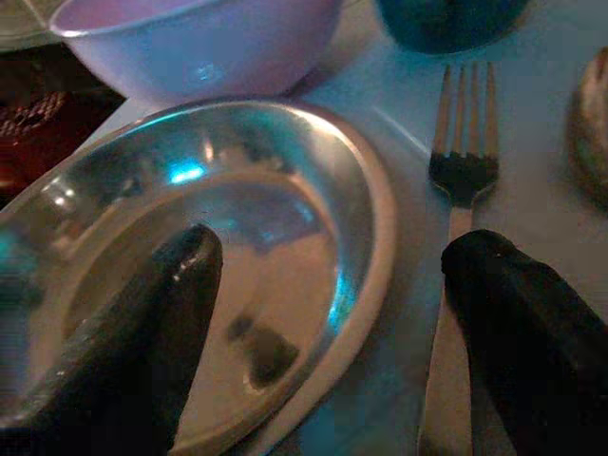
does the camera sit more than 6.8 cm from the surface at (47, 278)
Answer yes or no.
yes

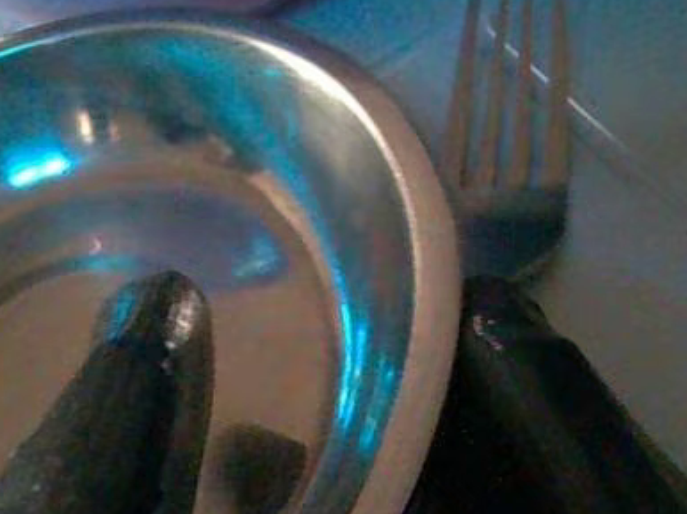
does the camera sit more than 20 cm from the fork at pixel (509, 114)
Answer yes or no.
no

